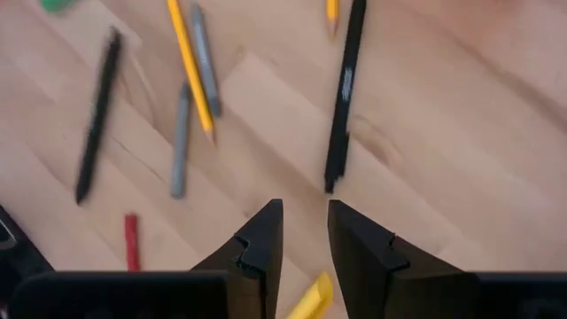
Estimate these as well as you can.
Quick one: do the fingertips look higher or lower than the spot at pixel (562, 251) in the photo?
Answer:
higher
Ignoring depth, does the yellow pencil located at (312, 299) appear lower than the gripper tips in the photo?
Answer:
yes
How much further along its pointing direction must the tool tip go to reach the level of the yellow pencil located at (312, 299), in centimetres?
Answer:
5
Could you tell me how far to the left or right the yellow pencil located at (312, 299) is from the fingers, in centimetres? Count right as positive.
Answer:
+1
